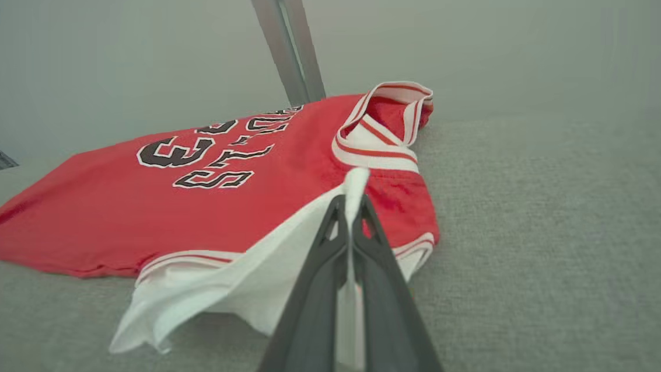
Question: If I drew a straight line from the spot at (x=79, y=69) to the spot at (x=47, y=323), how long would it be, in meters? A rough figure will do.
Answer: 0.63 m

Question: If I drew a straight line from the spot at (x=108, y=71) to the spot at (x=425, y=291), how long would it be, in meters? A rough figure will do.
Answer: 0.71 m

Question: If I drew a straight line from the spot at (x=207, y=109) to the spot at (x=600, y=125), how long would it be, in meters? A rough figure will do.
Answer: 0.61 m

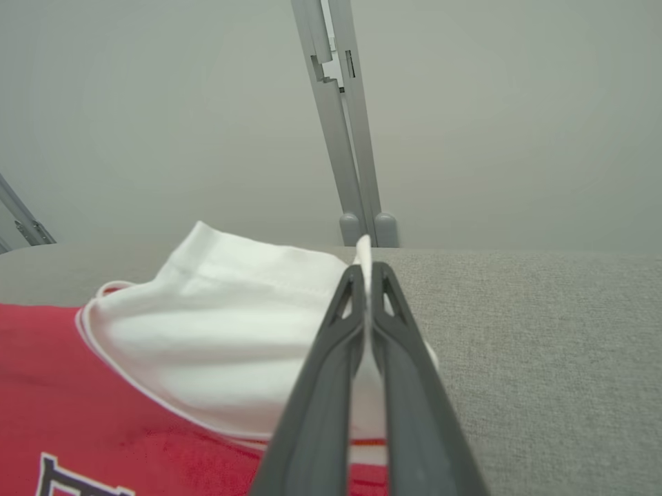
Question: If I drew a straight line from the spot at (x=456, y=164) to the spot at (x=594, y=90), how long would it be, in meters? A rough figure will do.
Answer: 0.19 m

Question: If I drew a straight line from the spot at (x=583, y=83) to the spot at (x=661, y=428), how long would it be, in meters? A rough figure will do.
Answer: 0.40 m

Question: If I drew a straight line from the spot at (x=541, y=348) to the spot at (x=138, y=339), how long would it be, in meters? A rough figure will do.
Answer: 0.20 m

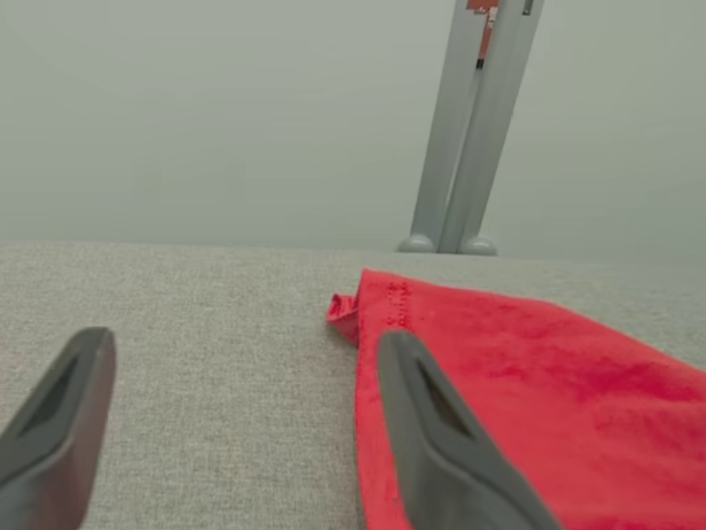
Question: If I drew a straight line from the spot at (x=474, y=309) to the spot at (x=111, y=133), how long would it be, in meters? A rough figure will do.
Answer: 0.48 m

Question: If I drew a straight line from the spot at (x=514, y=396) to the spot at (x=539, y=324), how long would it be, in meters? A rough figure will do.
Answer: 0.03 m

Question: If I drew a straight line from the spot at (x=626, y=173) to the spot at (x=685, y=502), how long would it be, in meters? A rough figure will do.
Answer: 0.56 m

